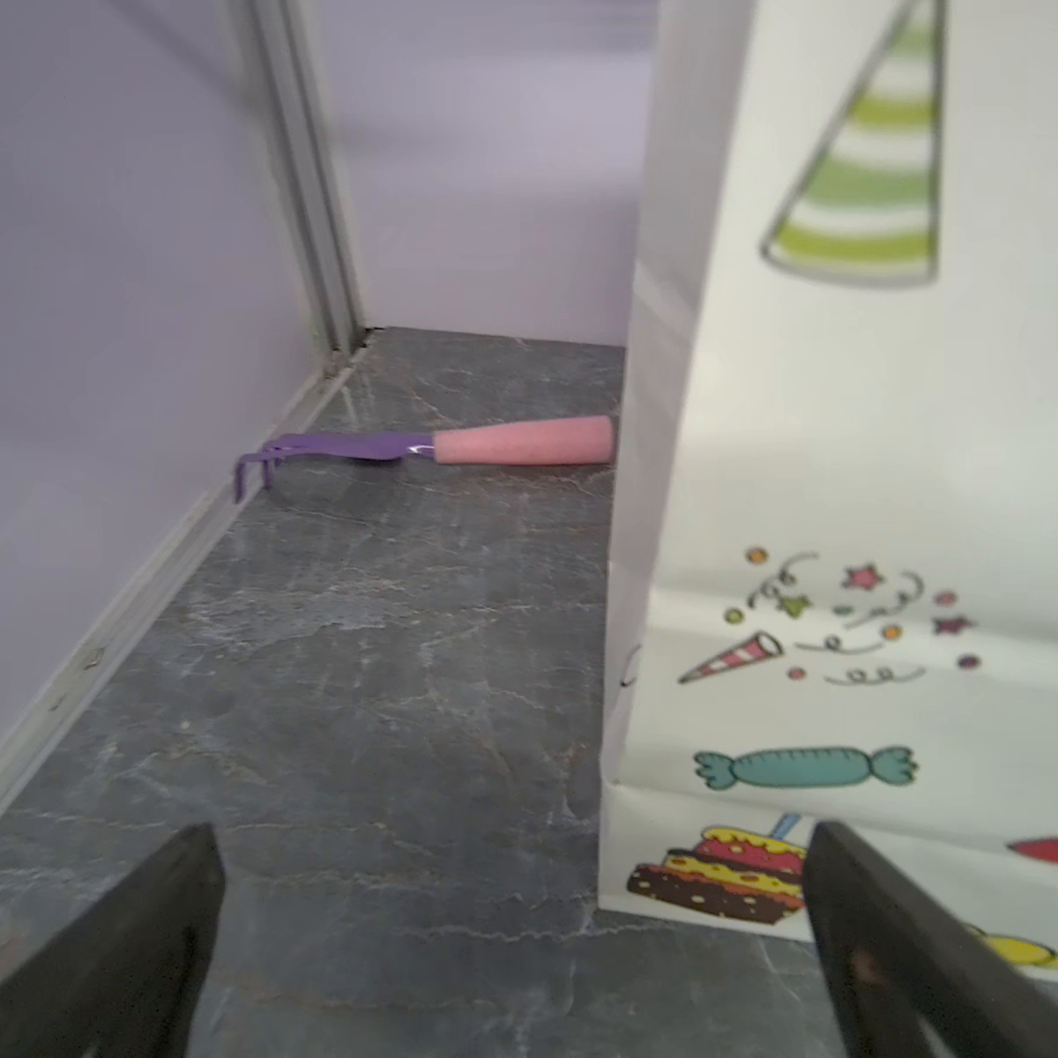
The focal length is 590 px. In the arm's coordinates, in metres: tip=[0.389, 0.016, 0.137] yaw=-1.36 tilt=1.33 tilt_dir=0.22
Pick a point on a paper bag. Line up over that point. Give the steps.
Paper bag: pixel (929, 457)
Going straight down, the gripper lands at: (517, 1034)
Offset right in the image: about 0.060 m
Offset up in the image: about 0.027 m
Image right, in the arm's axes = (cos(yaw), sin(yaw)) = (cos(-1.36), sin(-1.36)) = (0.209, -0.978)
Image up, in the arm's axes = (-sin(yaw), cos(yaw)) = (0.978, 0.209)
Move = offset right * image right + offset up * image up = 0.060 * (0.209, -0.978) + 0.027 * (0.978, 0.209) = (0.039, -0.053) m
New position = tip + move = (0.389, 0.016) + (0.039, -0.053) = (0.428, -0.037) m
Distance to move = sqrt(0.039^2 + (-0.053)^2) = 0.066 m
Lined up before moving (within 0.02 m)? 0.066 >= 0.02, so no
